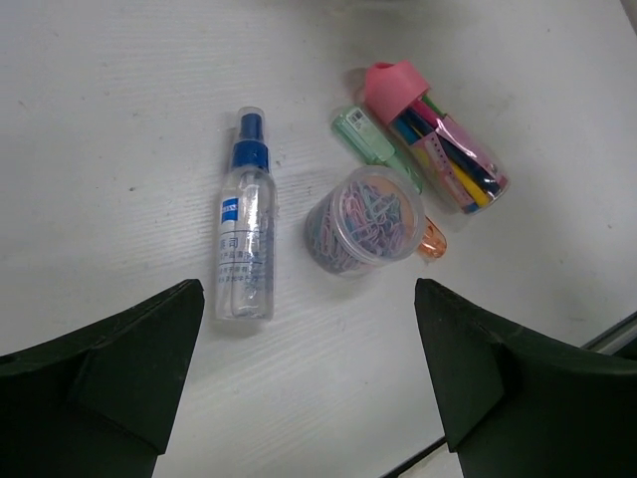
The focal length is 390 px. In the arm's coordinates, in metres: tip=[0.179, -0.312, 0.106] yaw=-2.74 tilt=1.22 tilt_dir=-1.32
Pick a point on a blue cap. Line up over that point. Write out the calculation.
Blue cap: at (251, 149)
Spot straight below the gripper: (262, 309)
Error right in the picture ≈ -0.011 m
Error up in the picture ≈ 0.095 m
Picture right, in the arm's axes = (cos(yaw), sin(yaw)) = (cos(-2.74), sin(-2.74)) = (-0.920, -0.391)
Picture up, in the arm's axes = (-sin(yaw), cos(yaw)) = (0.391, -0.920)
Move = error right × picture right + error up × picture up = -0.011 × (-0.920, -0.391) + 0.095 × (0.391, -0.920) = (0.047, -0.083) m
Goal = tip + move = (0.179, -0.312) + (0.047, -0.083) = (0.226, -0.395) m
Distance to move = √(0.047² + (-0.083)²) = 0.095 m
Already lined up (within 0.02 m)? 0.095 ≥ 0.02, so no
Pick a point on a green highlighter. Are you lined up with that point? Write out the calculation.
Green highlighter: at (352, 124)
Spot straight below the gripper: (262, 309)
Error right in the picture ≈ 0.063 m
Error up in the picture ≈ 0.136 m
Picture right, in the arm's axes = (cos(yaw), sin(yaw)) = (cos(-2.74), sin(-2.74)) = (-0.920, -0.391)
Picture up, in the arm's axes = (-sin(yaw), cos(yaw)) = (0.391, -0.920)
Move = error right × picture right + error up × picture up = 0.063 × (-0.920, -0.391) + 0.136 × (0.391, -0.920) = (-0.005, -0.150) m
Goal = tip + move = (0.179, -0.312) + (-0.005, -0.150) = (0.174, -0.462) m
Distance to move = √((-0.005)² + (-0.150)²) = 0.150 m
Lined up (within 0.02 m)? 0.150 ≥ 0.02, so no
